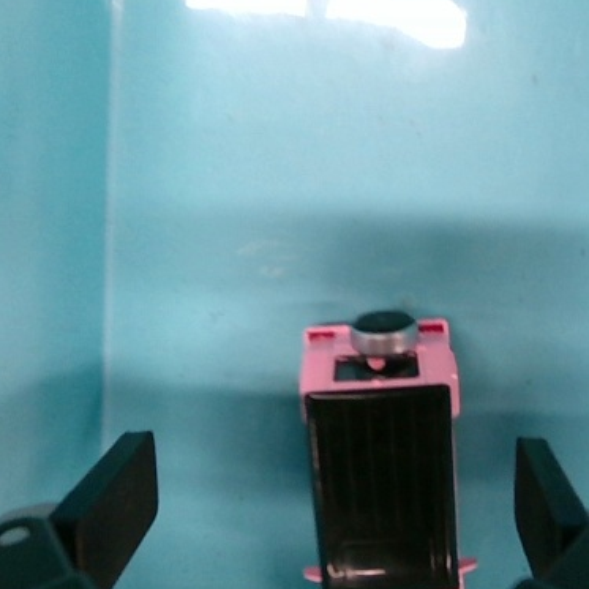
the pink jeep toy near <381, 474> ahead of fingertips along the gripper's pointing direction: 0.015 m
